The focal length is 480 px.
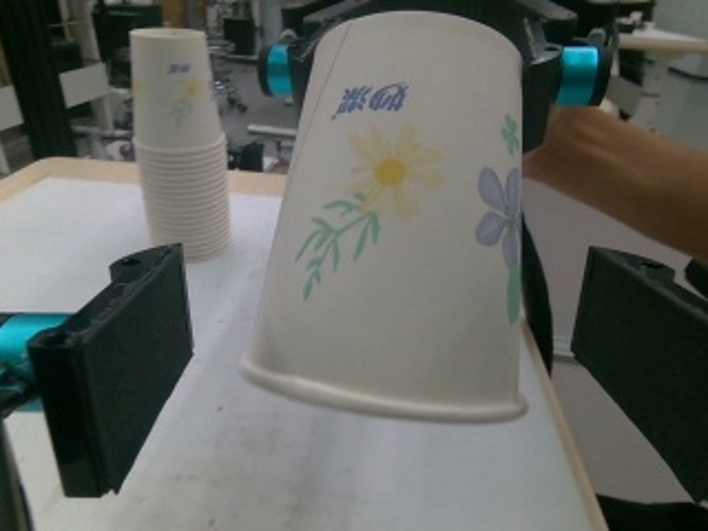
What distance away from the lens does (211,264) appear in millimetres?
414

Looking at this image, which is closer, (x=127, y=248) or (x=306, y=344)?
(x=306, y=344)

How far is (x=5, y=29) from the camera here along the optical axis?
1086 mm

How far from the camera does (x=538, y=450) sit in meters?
0.275

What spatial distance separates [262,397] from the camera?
29.1 cm

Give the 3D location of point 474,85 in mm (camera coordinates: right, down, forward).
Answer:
(26, -39, 105)

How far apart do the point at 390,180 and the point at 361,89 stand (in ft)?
0.075

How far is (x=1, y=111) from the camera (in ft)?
5.914

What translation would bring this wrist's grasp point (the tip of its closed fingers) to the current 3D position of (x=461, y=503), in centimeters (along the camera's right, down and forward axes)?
(4.8, 11.3, 13.0)

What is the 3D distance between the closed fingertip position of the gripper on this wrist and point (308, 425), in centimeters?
18.6

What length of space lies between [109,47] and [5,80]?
862 mm

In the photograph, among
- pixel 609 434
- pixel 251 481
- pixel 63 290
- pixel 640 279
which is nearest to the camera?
pixel 640 279

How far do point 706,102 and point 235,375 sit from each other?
16.682 ft

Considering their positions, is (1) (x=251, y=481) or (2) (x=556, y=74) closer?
(2) (x=556, y=74)

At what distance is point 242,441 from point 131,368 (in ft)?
0.693

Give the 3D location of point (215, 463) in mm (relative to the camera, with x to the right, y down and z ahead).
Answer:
(-73, 105, 250)

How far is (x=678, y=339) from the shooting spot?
2.98 inches

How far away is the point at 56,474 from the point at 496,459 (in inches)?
9.11

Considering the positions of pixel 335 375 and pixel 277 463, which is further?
pixel 277 463

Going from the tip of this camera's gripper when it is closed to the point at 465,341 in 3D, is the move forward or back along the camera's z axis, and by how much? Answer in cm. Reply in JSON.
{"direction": "back", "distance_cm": 1.9}

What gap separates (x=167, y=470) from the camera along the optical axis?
24.3 cm

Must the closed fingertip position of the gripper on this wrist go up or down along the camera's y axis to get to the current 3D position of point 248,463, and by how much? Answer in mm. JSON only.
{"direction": "down", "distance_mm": 97}

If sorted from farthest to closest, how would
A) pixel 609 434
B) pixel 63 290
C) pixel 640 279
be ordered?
pixel 609 434, pixel 63 290, pixel 640 279

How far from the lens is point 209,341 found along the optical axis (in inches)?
12.98

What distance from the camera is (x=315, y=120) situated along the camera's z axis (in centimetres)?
11.0

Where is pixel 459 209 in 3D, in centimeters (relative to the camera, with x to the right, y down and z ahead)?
(2.1, -1.1, 9.8)

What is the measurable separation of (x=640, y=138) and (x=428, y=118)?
0.947 ft
